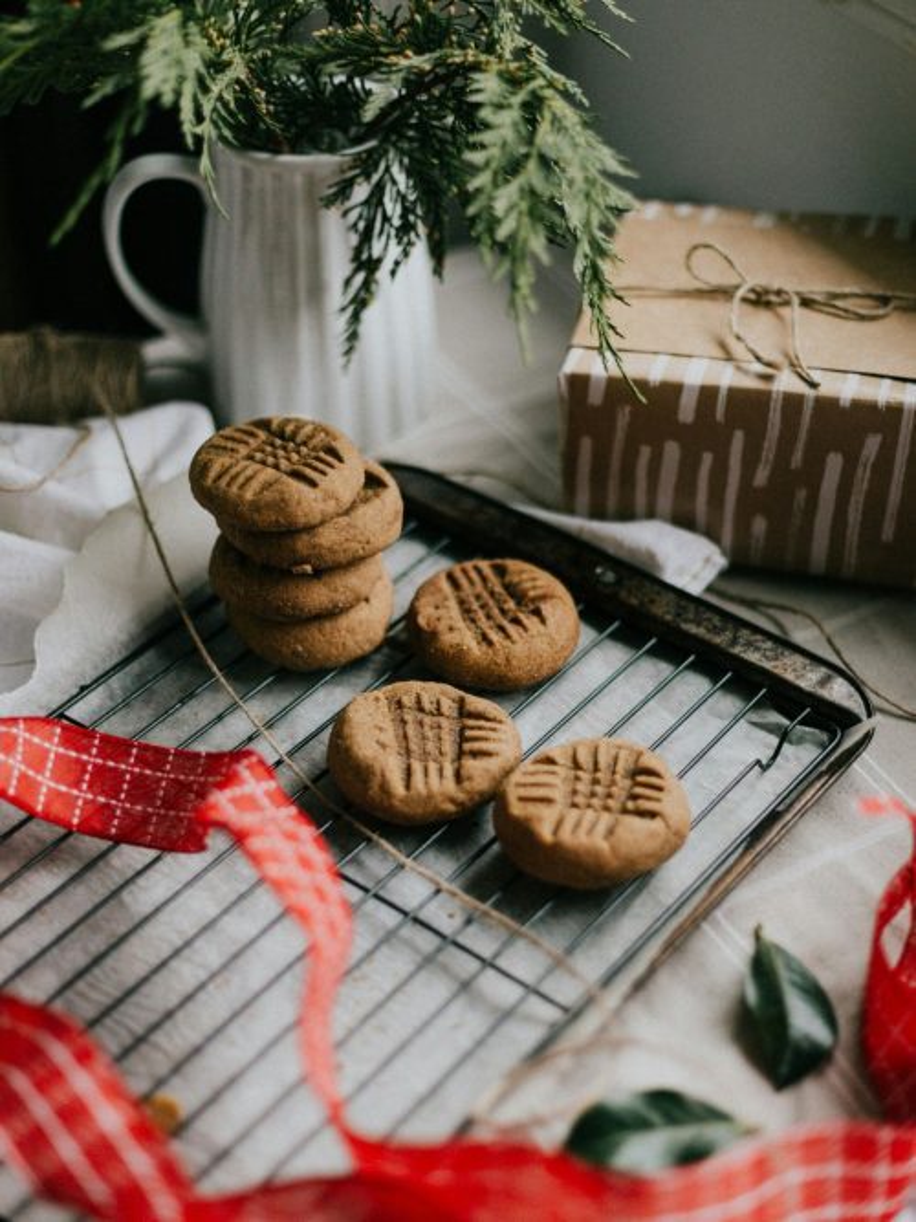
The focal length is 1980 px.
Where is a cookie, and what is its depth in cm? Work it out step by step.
Pixel: (592, 814)
Edge pixels: (493, 823), (687, 805)
Apparent size = √((687 - 493)² + (823 - 805)²) = 195 px
True size ≈ 6.0 cm
Depth = focal length · true size / apparent size = 1980 · 6.0 / 195 = 60.9 cm
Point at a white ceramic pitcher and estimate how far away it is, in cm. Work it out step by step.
Pixel: (286, 297)
Edge pixels: (140, 158), (411, 422)
Apparent size = √((411 - 140)² + (422 - 158)²) = 378 px
True size ≈ 14.3 cm
Depth = focal length · true size / apparent size = 1980 · 14.3 / 378 = 74.9 cm
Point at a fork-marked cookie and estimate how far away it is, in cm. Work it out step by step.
Pixel: (422, 752)
Edge pixels: (328, 755), (521, 748)
Apparent size = √((521 - 328)² + (755 - 748)²) = 193 px
True size ≈ 6.1 cm
Depth = focal length · true size / apparent size = 1980 · 6.1 / 193 = 62.6 cm
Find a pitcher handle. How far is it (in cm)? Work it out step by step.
Pixel: (116, 251)
Edge pixels: (136, 158), (189, 356)
Apparent size = √((189 - 136)² + (356 - 158)²) = 205 px
True size ≈ 7.8 cm
Depth = focal length · true size / apparent size = 1980 · 7.8 / 205 = 75.3 cm
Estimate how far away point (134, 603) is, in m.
0.690
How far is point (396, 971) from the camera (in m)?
0.589
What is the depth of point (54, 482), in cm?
74.3
